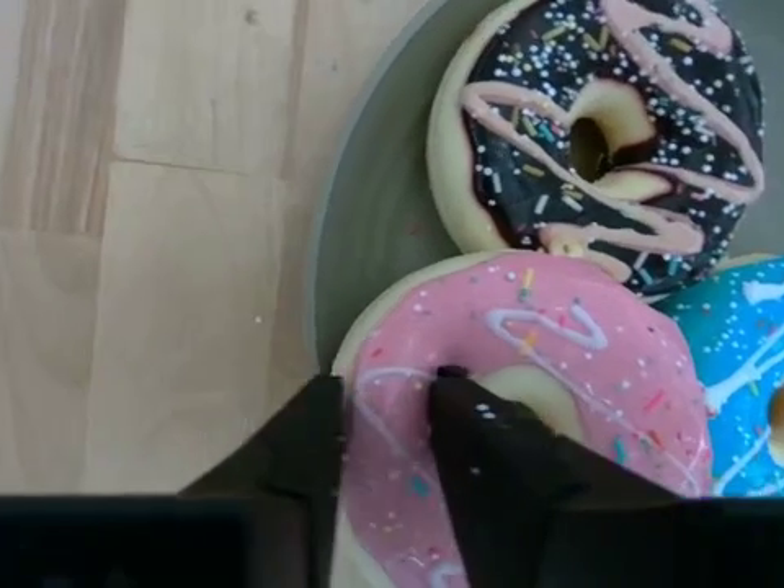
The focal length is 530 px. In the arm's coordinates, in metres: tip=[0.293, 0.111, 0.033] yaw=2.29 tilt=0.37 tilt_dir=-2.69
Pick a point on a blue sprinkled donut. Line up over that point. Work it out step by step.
Blue sprinkled donut: at (766, 324)
Going straight down, the gripper lands at: (387, 386)
Gap right in the picture ≈ 0.087 m
Gap up in the picture ≈ 0.013 m
Picture right, in the arm's axes = (cos(yaw), sin(yaw)) = (cos(2.29), sin(2.29)) = (-0.659, 0.752)
Picture up, in the arm's axes = (-sin(yaw), cos(yaw)) = (-0.752, -0.659)
Move = gap right × picture right + gap up × picture up = 0.087 × (-0.659, 0.752) + 0.013 × (-0.752, -0.659) = (-0.067, 0.057) m
Target = tip + move = (0.293, 0.111) + (-0.067, 0.057) = (0.226, 0.168) m
Length of the move = √((-0.067)² + 0.057²) = 0.088 m
Lined up before moving (within 0.02 m)? 0.088 ≥ 0.02, so no
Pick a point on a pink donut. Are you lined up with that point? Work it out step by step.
Pink donut: at (490, 312)
Going straight down, the gripper lands at: (387, 386)
Gap right in the picture ≈ 0.015 m
Gap up in the picture ≈ 0.016 m
Picture right, in the arm's axes = (cos(yaw), sin(yaw)) = (cos(2.29), sin(2.29)) = (-0.659, 0.752)
Picture up, in the arm's axes = (-sin(yaw), cos(yaw)) = (-0.752, -0.659)
Move = gap right × picture right + gap up × picture up = 0.015 × (-0.659, 0.752) + 0.016 × (-0.752, -0.659) = (-0.022, 0.001) m
Target = tip + move = (0.293, 0.111) + (-0.022, 0.001) = (0.271, 0.112) m
Length of the move = √((-0.022)² + 0.001²) = 0.022 m
Lined up (within 0.02 m)? 0.022 ≥ 0.02, so no
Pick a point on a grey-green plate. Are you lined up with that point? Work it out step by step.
Grey-green plate: at (383, 237)
Going straight down, the gripper lands at: (387, 386)
Gap right in the picture ≈ 0.005 m
Gap up in the picture ≈ 0.034 m
Picture right, in the arm's axes = (cos(yaw), sin(yaw)) = (cos(2.29), sin(2.29)) = (-0.659, 0.752)
Picture up, in the arm's axes = (-sin(yaw), cos(yaw)) = (-0.752, -0.659)
Move = gap right × picture right + gap up × picture up = 0.005 × (-0.659, 0.752) + 0.034 × (-0.752, -0.659) = (-0.029, -0.019) m
Target = tip + move = (0.293, 0.111) + (-0.029, -0.019) = (0.264, 0.092) m
Length of the move = √((-0.029)² + (-0.019)²) = 0.035 m
Lined up (within 0.02 m)? 0.035 ≥ 0.02, so no
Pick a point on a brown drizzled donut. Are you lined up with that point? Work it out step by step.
Brown drizzled donut: at (632, 67)
Going straight down, the gripper lands at: (387, 386)
Gap right in the picture ≈ 0.056 m
Gap up in the picture ≈ 0.070 m
Picture right, in the arm's axes = (cos(yaw), sin(yaw)) = (cos(2.29), sin(2.29)) = (-0.659, 0.752)
Picture up, in the arm's axes = (-sin(yaw), cos(yaw)) = (-0.752, -0.659)
Move = gap right × picture right + gap up × picture up = 0.056 × (-0.659, 0.752) + 0.070 × (-0.752, -0.659) = (-0.090, -0.004) m
Target = tip + move = (0.293, 0.111) + (-0.090, -0.004) = (0.203, 0.107) m
Length of the move = √((-0.090)² + (-0.004)²) = 0.090 m
Lined up (within 0.02 m)? 0.090 ≥ 0.02, so no
